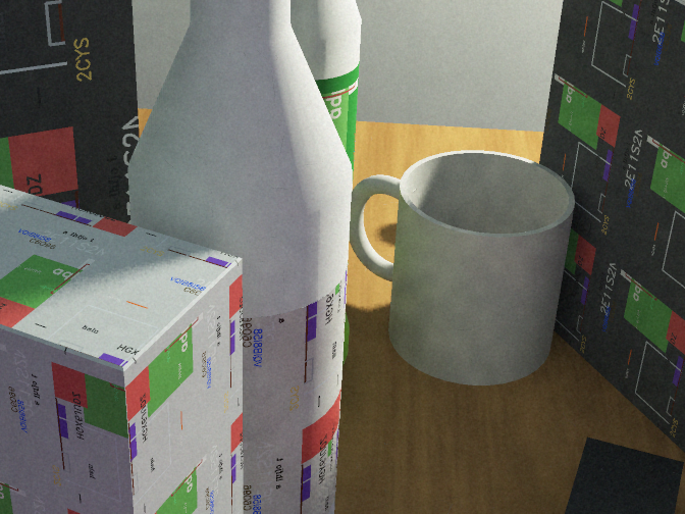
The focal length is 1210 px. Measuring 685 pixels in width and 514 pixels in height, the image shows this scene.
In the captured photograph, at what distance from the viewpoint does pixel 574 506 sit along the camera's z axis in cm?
50.8

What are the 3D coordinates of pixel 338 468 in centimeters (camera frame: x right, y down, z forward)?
(-0.2, 9.8, 55.8)

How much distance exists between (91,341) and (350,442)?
0.860 ft

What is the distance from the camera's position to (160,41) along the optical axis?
41.67 inches

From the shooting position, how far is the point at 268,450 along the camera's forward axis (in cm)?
43.2

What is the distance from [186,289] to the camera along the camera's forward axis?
35.4 cm

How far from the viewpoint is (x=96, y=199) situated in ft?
1.811

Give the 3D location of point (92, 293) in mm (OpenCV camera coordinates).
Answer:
(-72, 10, 350)

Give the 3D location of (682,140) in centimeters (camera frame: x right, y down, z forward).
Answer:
(15.0, -5.2, 53.0)

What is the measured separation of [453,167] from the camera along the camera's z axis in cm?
64.0

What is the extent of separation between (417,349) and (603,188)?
0.408 ft

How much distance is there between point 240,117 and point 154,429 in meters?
0.099

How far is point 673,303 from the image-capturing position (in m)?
0.560

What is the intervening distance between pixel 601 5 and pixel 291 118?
0.238 metres

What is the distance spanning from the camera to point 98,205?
0.554m

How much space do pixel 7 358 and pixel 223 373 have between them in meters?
0.070

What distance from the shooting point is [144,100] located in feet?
3.578

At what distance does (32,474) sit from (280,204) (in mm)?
112
